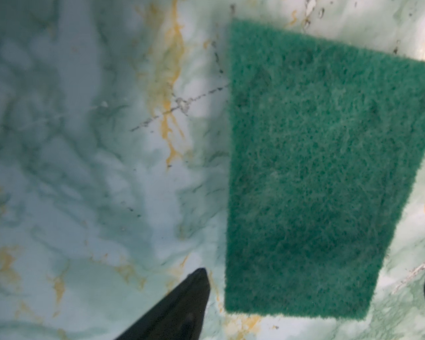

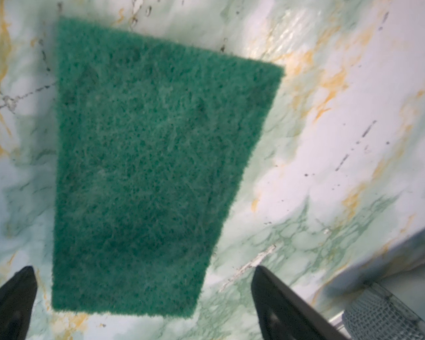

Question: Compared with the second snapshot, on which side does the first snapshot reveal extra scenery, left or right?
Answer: left

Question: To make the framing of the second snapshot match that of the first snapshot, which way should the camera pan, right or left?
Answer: left

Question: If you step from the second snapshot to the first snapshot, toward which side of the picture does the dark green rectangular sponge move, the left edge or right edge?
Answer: right edge

